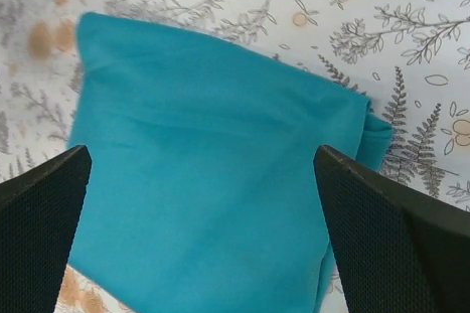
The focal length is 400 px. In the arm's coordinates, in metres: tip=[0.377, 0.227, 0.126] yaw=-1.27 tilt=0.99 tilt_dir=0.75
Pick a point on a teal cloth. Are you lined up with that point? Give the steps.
Teal cloth: pixel (202, 231)
Going straight down, the gripper lands at: (293, 133)
Error right in the image ≈ -0.061 m
Error up in the image ≈ -0.069 m
Image right, in the arm's axes = (cos(yaw), sin(yaw)) = (cos(-1.27), sin(-1.27)) = (0.296, -0.955)
Image up, in the arm's axes = (-sin(yaw), cos(yaw)) = (0.955, 0.296)
Move = error right × image right + error up × image up = -0.061 × (0.296, -0.955) + (-0.069) × (0.955, 0.296) = (-0.084, 0.038) m
Goal = tip + move = (0.377, 0.227) + (-0.084, 0.038) = (0.293, 0.265) m
Distance to move = √((-0.084)² + 0.038²) = 0.092 m
Lined up (within 0.02 m)? 0.092 ≥ 0.02, so no
